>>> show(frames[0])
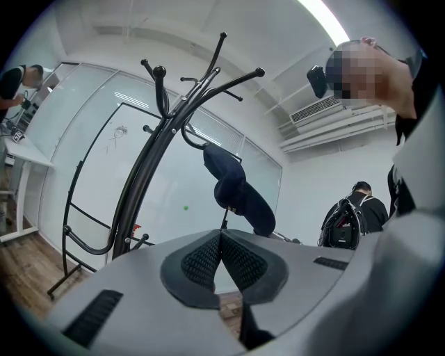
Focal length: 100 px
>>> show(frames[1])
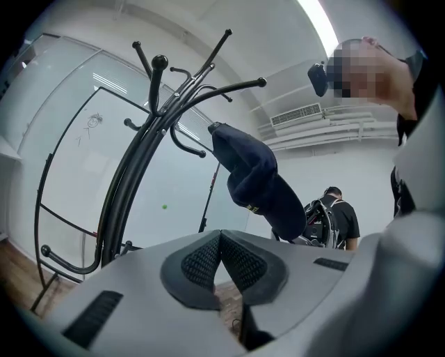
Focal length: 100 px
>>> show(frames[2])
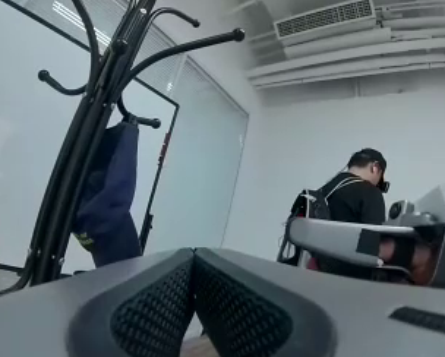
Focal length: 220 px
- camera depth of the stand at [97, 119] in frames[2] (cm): 27.6
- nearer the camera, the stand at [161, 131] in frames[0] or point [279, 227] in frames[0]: stand at [161, 131] in frames[0]
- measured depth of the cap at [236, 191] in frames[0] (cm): 22.2
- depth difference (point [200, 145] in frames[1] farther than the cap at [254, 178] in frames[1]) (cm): 68.3
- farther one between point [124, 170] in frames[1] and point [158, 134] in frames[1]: point [158, 134] in frames[1]
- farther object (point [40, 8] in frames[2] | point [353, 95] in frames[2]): point [353, 95] in frames[2]
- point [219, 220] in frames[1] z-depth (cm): 146.1
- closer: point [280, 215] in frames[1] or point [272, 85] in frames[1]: point [280, 215] in frames[1]
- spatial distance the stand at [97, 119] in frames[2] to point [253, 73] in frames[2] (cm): 239.3
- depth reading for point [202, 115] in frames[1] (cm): 131.2
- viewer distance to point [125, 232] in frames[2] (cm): 29.6
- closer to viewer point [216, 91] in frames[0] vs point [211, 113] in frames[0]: point [216, 91] in frames[0]
